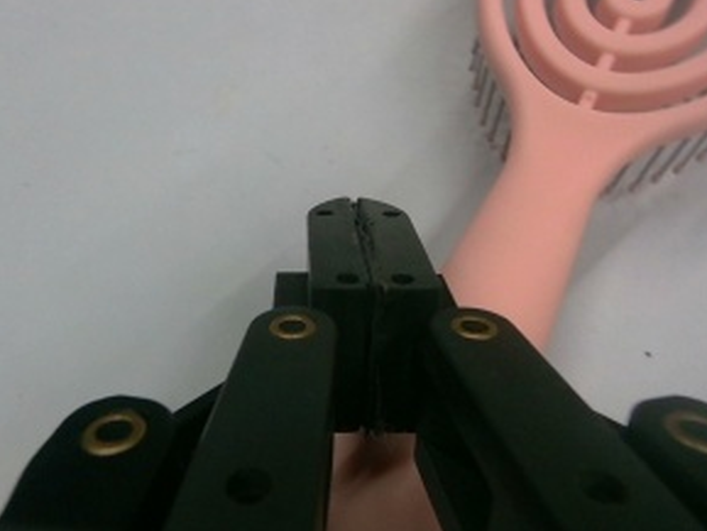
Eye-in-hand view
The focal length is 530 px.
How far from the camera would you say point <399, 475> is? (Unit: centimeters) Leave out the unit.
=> 8.4
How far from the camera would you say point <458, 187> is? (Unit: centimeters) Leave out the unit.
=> 14.6
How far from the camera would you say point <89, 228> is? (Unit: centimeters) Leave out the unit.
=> 14.3
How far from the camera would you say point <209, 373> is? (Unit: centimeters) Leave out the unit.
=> 12.6
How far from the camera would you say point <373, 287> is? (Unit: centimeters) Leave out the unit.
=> 8.2
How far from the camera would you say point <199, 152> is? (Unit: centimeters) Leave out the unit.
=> 15.4
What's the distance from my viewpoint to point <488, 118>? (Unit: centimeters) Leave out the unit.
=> 15.5
